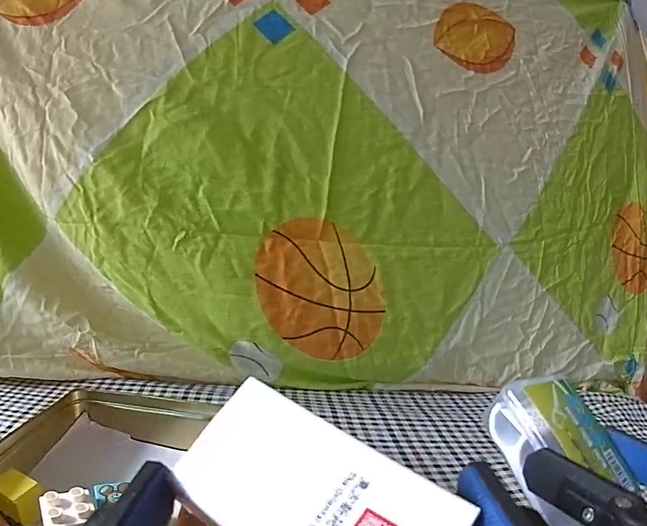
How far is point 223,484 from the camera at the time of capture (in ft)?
0.300

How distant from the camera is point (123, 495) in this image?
0.079m

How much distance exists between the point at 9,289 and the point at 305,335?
0.360 metres

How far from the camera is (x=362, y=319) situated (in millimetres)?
471

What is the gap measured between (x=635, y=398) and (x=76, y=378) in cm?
84.5

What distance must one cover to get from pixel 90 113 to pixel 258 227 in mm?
232

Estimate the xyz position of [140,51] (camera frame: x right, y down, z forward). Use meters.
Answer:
(-0.196, -0.248, 0.391)

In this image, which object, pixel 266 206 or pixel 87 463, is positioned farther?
pixel 266 206

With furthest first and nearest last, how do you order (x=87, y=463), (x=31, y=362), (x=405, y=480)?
(x=31, y=362), (x=87, y=463), (x=405, y=480)

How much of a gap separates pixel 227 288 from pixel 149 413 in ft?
0.545

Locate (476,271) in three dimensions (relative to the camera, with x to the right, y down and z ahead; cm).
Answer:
(19.4, 0.4, 50.3)

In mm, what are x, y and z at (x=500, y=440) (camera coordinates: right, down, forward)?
(76, 72, 154)

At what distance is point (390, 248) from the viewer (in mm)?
474

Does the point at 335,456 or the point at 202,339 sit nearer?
the point at 335,456

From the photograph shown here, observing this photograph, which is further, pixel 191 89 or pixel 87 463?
pixel 191 89

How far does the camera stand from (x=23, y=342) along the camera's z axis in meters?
0.393

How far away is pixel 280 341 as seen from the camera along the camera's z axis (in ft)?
1.496

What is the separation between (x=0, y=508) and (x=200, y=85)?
1.391ft

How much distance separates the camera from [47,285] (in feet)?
1.326

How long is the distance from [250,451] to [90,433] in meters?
0.273

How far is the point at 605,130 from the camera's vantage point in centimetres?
55.0

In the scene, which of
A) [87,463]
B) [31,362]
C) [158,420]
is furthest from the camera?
[31,362]

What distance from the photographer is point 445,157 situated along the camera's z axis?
48.5cm
